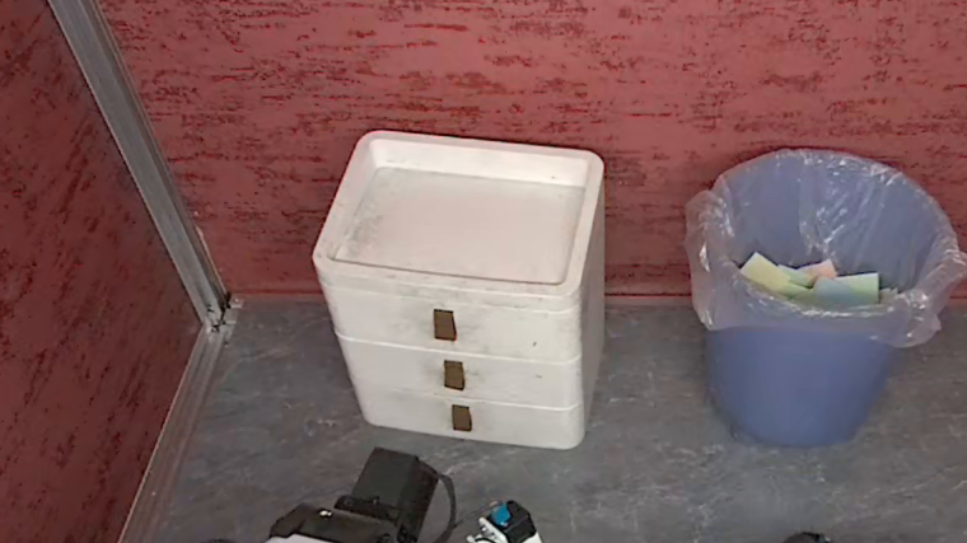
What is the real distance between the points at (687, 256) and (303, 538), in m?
0.484
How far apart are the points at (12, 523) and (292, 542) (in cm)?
42.7
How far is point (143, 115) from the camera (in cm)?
103.9
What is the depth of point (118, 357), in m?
1.050
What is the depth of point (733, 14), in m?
0.951
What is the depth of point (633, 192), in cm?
112.8
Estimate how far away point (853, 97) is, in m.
1.026
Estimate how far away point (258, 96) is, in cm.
103.3
